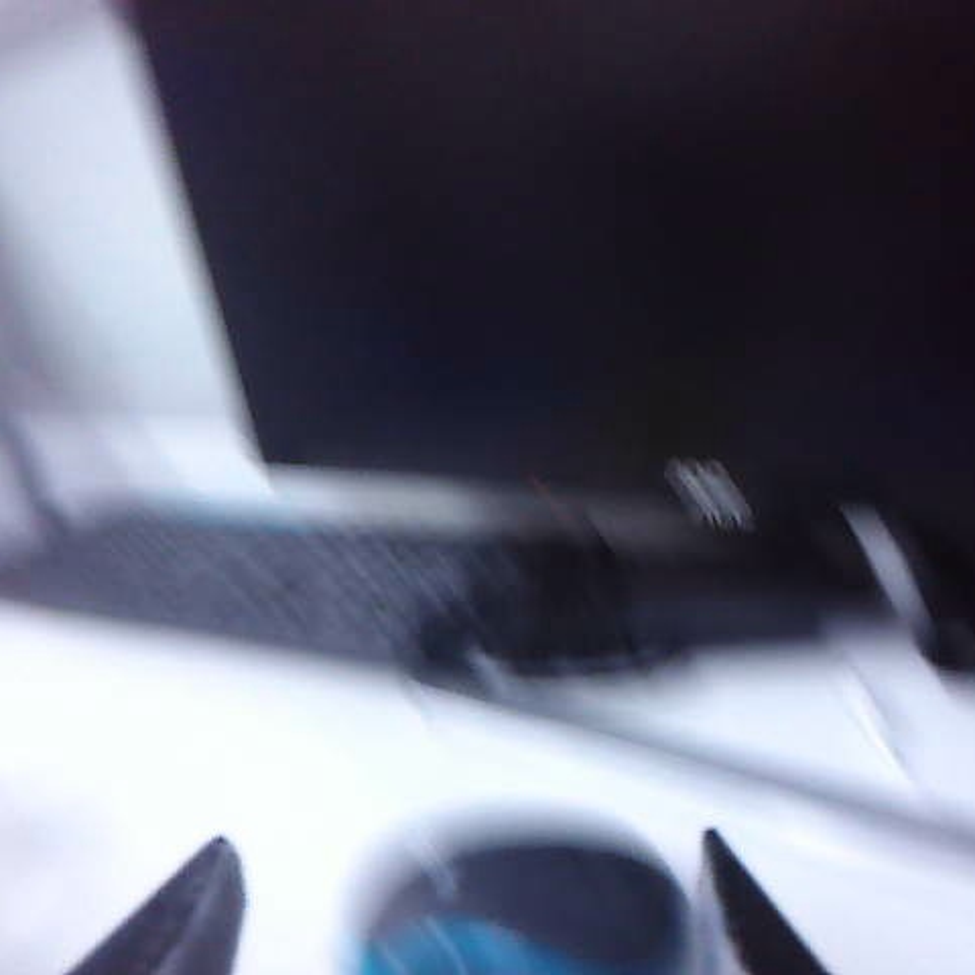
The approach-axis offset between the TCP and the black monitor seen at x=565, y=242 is 25.4 centimetres.
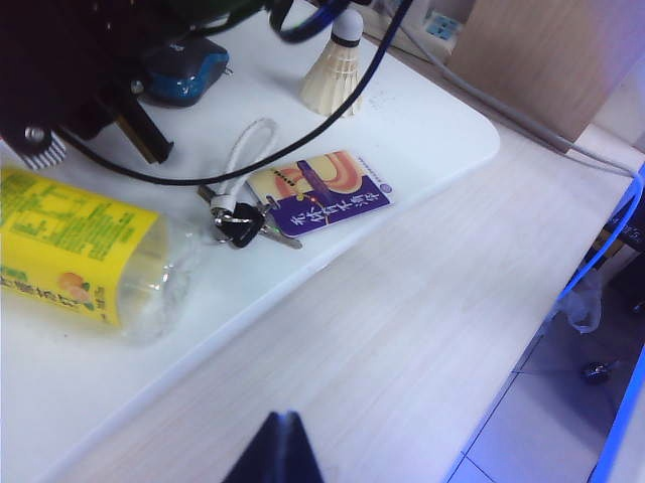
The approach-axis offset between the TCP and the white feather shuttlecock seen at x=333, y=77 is 36.1 centimetres.
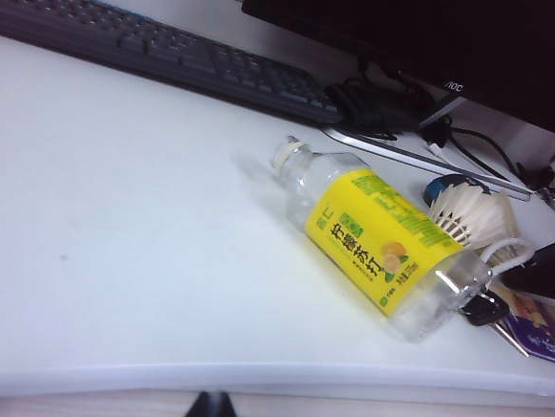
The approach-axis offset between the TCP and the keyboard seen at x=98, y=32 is 36.3 centimetres.
